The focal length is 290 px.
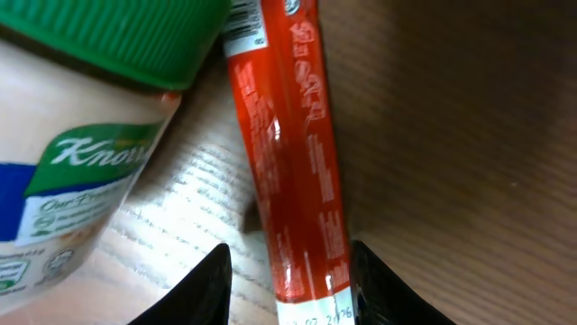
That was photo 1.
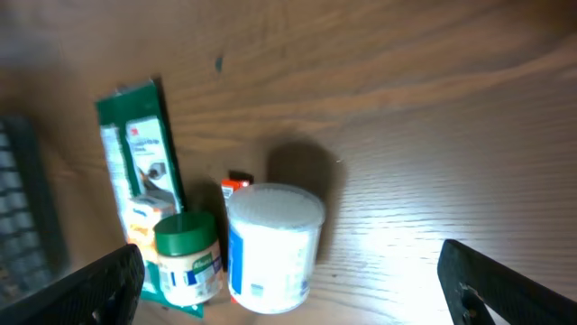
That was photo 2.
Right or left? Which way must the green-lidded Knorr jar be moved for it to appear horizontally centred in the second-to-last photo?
right
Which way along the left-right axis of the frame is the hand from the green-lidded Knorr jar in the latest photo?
right
